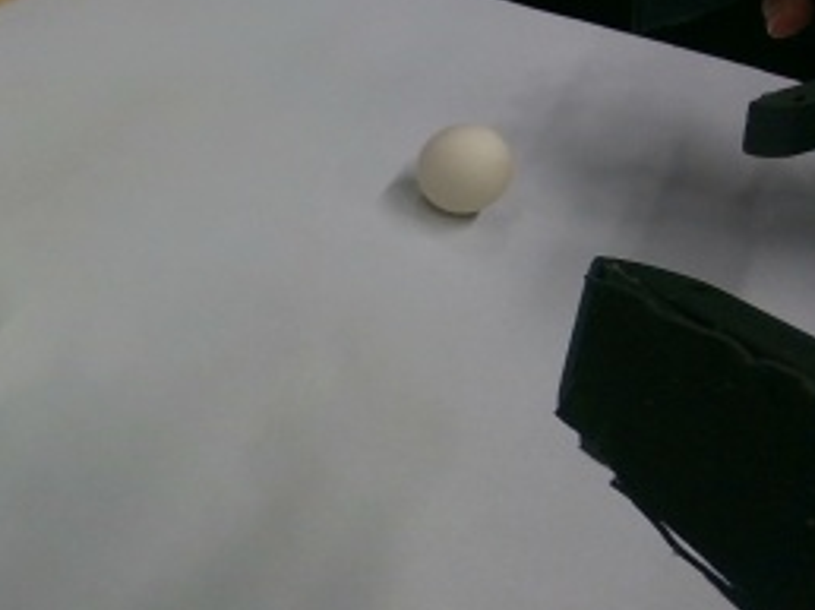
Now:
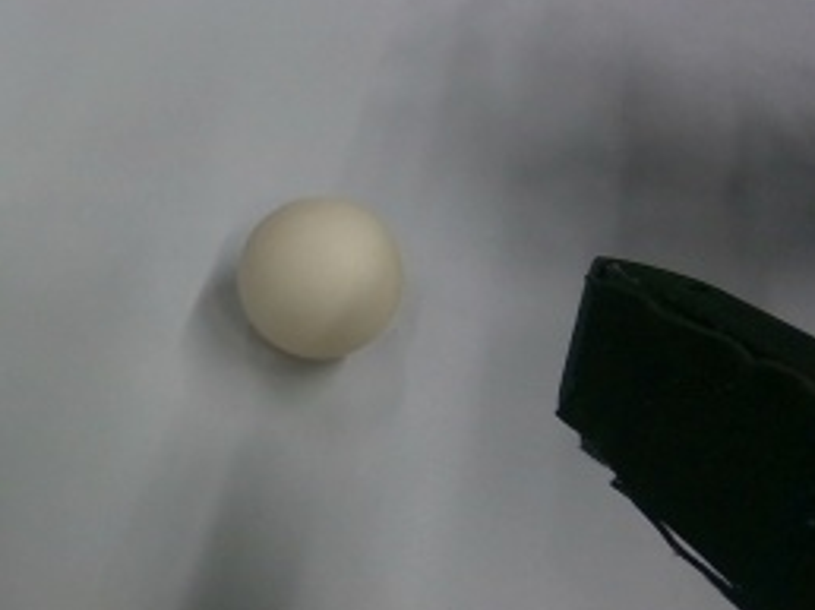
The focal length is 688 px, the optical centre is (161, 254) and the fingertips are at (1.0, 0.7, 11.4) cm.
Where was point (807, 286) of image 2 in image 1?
[802, 275]
